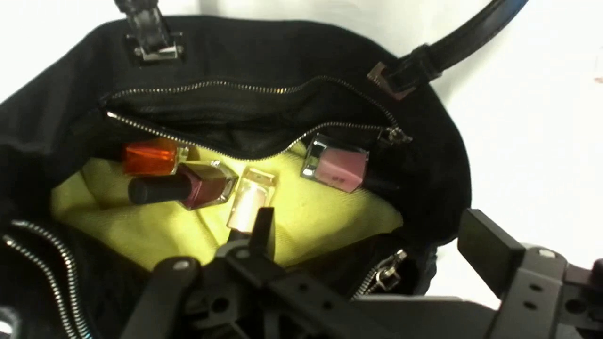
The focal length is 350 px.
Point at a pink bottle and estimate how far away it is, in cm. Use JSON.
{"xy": [341, 166], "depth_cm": 24.6}
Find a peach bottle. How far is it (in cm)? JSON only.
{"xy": [249, 203], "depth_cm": 25.5}
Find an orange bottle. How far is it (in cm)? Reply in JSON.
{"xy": [150, 158], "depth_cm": 24.8}
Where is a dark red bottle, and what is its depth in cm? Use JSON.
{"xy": [207, 185], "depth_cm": 24.3}
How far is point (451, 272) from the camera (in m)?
0.325
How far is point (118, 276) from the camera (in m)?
0.210
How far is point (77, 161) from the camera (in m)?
0.196
